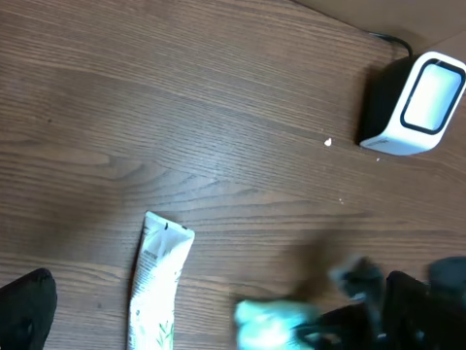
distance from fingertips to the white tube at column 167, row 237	24.8 centimeters
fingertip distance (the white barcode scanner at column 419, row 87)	40.5 centimeters
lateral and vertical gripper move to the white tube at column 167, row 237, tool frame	5.1 centimeters to the left and 13.4 centimeters down
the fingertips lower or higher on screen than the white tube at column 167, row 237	lower
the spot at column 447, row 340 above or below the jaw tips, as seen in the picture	below
